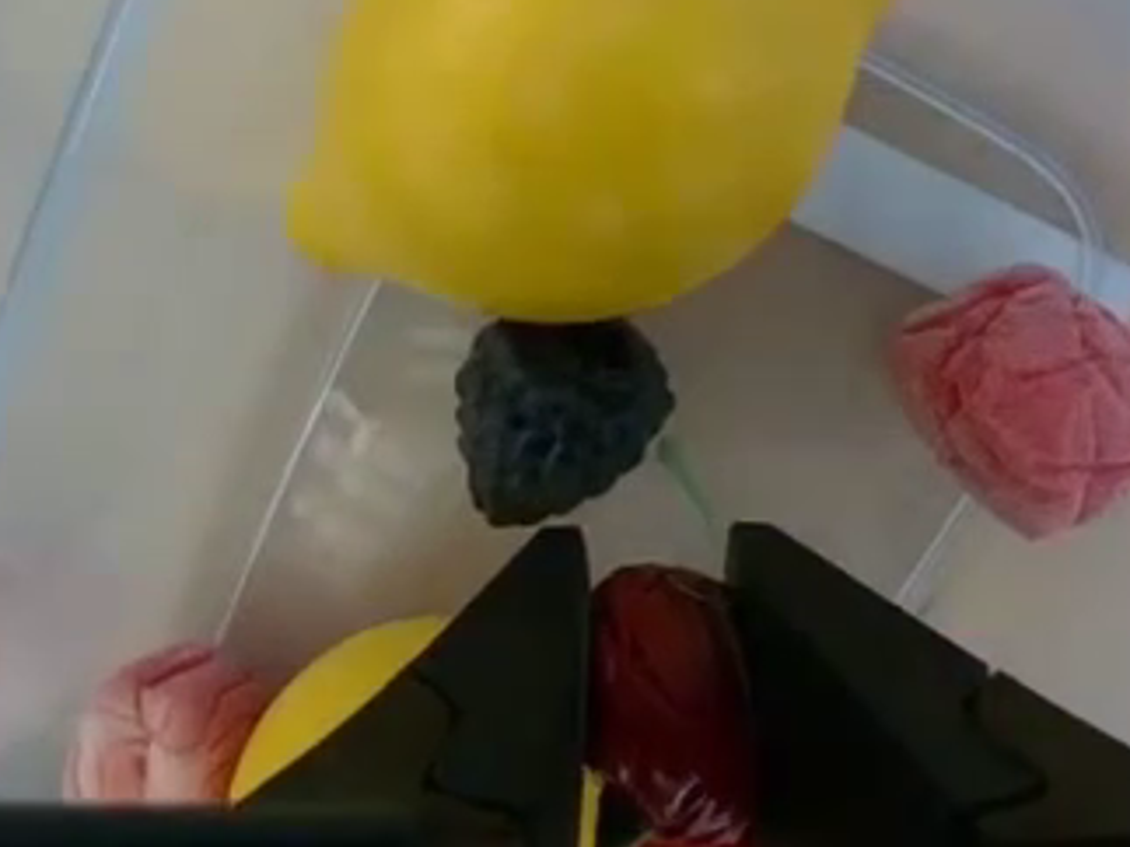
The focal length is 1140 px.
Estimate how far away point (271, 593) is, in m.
0.153
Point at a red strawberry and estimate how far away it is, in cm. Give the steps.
Pixel: (669, 708)
Edges: (671, 568), (671, 838)
Size in the image = 838 - 568 = 270 px
True size: about 2.2 cm
Distance from the camera = focal length * true size / size in the image = 1140 * 2.2 / 270 = 9.3 cm
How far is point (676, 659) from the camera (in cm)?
9.0
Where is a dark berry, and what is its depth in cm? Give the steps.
Pixel: (561, 383)
Edges: (461, 424), (667, 419)
Size in the image = sqrt((667 - 461)^2 + (424 - 419)^2) = 206 px
True size: about 2.3 cm
Distance from the camera = focal length * true size / size in the image = 1140 * 2.3 / 206 = 12.7 cm
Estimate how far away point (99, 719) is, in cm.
13.8
